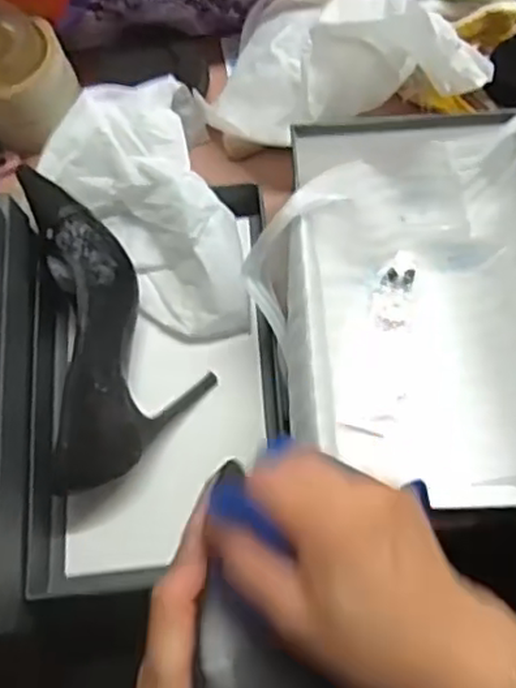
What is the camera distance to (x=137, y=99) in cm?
58.1

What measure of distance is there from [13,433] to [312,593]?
0.282 meters

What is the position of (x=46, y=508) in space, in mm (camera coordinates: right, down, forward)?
(-154, 120, 552)

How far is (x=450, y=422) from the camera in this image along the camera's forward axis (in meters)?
0.534

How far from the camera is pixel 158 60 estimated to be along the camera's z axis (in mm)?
636

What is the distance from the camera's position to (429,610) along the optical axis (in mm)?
311

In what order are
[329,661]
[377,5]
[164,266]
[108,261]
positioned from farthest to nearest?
[164,266], [108,261], [377,5], [329,661]

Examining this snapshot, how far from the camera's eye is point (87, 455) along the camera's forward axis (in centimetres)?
51.8

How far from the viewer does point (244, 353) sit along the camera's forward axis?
23.13 inches

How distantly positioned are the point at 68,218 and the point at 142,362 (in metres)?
0.124

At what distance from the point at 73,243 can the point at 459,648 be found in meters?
0.377

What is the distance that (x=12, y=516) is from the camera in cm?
50.1

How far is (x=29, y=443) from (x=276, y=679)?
28.6 centimetres

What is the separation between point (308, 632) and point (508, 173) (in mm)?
374

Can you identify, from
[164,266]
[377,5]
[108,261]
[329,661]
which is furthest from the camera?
[164,266]

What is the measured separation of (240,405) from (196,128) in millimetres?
254

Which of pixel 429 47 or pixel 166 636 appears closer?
pixel 166 636

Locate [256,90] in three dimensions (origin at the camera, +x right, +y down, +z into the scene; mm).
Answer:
(-1, -214, 606)

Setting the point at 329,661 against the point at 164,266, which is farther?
the point at 164,266

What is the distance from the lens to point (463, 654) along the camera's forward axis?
0.304 m

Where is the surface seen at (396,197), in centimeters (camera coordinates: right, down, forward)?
(11.7, -12.3, 60.0)

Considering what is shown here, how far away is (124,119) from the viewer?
1.896 feet

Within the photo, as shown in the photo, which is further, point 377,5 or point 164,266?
point 164,266
